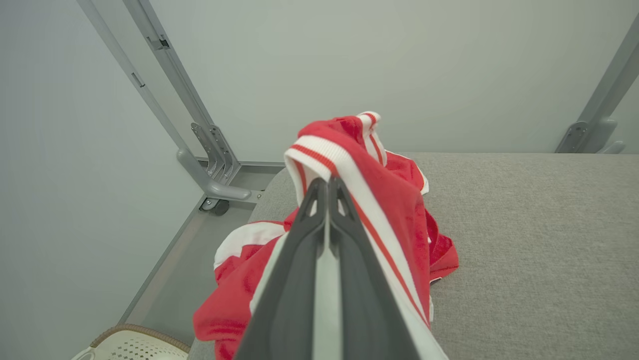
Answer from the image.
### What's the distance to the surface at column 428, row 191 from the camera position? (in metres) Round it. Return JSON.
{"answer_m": 0.29}

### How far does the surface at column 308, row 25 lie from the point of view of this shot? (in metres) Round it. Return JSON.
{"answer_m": 0.46}

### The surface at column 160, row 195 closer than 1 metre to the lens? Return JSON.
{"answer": true}

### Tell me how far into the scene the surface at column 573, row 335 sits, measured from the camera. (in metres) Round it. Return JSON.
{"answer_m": 0.17}

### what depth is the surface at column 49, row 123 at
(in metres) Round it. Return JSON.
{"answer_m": 0.39}

